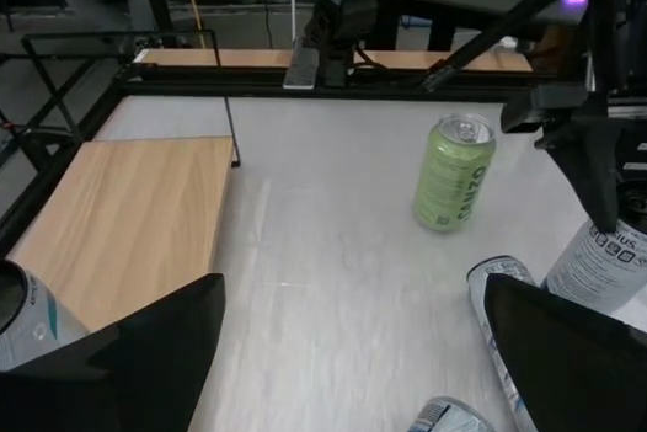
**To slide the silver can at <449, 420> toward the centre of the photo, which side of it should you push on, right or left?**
right

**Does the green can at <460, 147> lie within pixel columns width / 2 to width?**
yes

